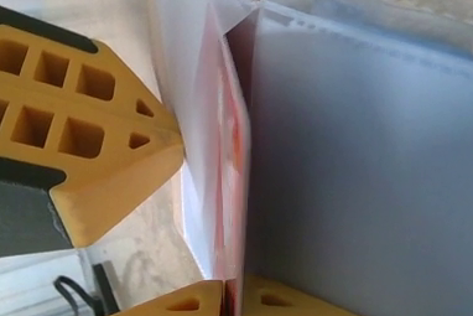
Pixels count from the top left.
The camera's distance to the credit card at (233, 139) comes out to 3 in.
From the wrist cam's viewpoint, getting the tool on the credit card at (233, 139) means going up.
